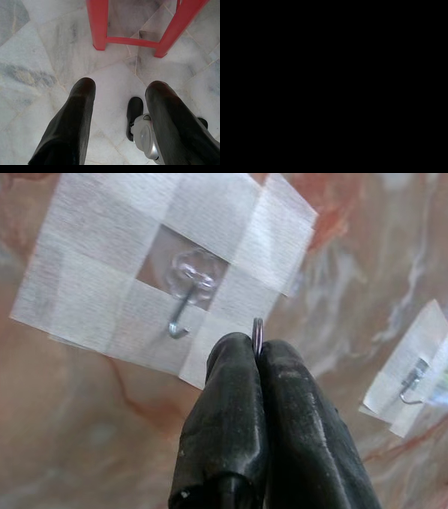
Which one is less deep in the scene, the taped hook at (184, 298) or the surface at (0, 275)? The surface at (0, 275)
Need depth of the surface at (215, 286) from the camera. 5.1 in
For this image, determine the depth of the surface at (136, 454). 5.7 in
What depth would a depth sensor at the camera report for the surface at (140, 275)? 4.5 in
